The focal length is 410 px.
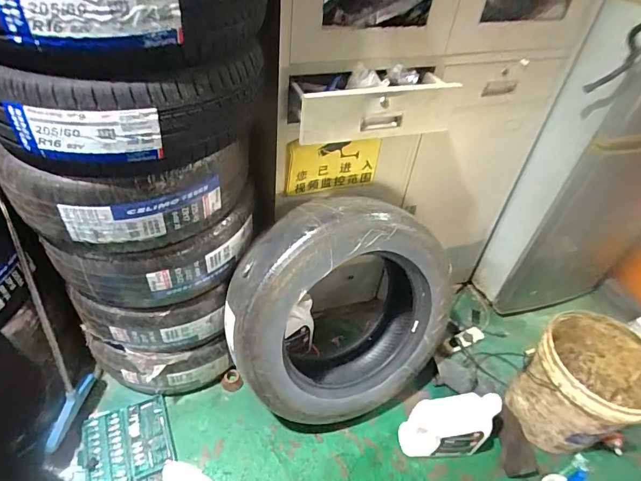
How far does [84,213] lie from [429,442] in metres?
1.155

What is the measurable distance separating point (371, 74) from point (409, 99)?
0.134 meters

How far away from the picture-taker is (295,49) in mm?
947

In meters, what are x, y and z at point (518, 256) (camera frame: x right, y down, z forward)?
(0.759, 0.064, 1.675)

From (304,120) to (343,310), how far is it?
917 millimetres

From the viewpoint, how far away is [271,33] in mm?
783

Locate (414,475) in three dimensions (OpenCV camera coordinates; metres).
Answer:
(0.288, 0.730, 1.320)

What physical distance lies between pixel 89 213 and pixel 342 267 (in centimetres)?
89.6

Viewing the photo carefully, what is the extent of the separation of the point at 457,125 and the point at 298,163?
541 mm

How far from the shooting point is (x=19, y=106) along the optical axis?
2.122ft

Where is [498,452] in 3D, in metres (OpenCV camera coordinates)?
(0.554, 0.666, 1.355)

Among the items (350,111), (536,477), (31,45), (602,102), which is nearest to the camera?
(31,45)

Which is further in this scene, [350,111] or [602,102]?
[602,102]

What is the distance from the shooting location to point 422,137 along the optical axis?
142.0cm

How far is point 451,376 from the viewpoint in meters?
1.529

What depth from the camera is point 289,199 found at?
1.255 meters

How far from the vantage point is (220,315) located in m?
1.235

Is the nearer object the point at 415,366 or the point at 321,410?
the point at 321,410

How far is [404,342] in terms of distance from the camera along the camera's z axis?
1382 millimetres

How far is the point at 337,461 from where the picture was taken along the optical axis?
1314mm

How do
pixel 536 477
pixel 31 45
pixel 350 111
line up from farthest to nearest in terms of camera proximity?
pixel 536 477, pixel 350 111, pixel 31 45

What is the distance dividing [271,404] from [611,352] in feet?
3.397

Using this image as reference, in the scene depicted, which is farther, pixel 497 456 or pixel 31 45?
pixel 497 456
